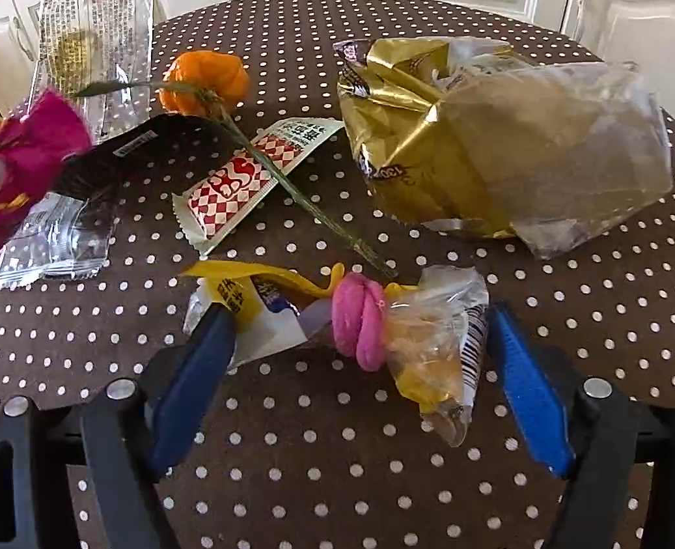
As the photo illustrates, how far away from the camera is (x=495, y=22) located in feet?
0.813

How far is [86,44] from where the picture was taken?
0.577 ft

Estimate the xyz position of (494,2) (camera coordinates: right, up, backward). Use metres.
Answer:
(0.237, 0.403, -0.473)

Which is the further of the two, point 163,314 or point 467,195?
point 163,314

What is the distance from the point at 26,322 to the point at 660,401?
0.248 meters

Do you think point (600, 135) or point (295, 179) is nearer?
point (600, 135)

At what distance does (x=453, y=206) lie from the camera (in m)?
0.118

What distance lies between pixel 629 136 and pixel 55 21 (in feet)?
0.968

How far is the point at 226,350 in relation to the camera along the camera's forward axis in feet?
0.343

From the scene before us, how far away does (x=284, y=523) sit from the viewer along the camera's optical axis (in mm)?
97

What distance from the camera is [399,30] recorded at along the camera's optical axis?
24.0 cm

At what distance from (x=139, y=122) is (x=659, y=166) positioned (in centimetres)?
24.4

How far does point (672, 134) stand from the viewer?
6.45 inches

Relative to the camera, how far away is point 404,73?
0.119 m

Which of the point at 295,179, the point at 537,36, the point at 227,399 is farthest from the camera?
the point at 537,36

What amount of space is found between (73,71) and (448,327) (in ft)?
0.789

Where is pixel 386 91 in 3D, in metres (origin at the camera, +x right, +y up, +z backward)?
(0.016, 0.058, -0.119)
